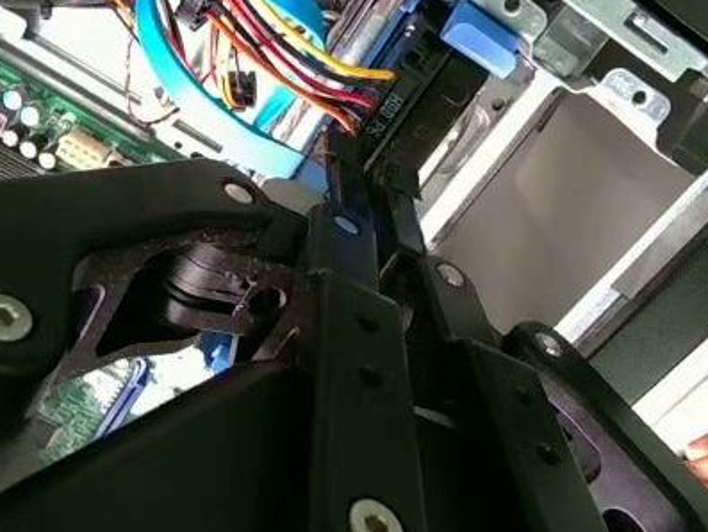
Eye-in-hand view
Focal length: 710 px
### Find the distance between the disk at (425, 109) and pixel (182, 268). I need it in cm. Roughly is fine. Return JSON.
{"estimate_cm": 8}

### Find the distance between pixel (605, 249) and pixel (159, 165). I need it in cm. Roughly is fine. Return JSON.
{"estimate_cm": 14}

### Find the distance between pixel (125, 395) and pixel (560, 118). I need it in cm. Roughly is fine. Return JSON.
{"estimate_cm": 26}

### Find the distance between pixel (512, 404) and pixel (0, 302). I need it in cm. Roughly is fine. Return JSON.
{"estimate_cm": 6}

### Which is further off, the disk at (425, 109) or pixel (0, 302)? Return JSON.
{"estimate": "disk at (425, 109)"}

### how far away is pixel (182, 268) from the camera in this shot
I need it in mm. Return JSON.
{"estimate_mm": 106}

